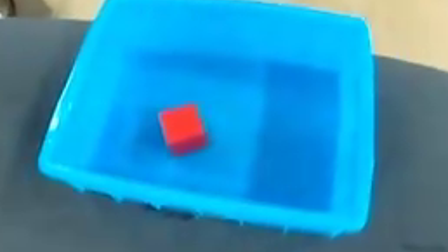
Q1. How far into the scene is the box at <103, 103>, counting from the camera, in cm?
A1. 31.7cm

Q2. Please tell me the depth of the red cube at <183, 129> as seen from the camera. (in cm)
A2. 28.7cm

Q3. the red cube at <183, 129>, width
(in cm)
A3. 3.3cm

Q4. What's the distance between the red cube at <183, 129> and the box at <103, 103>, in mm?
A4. 83mm

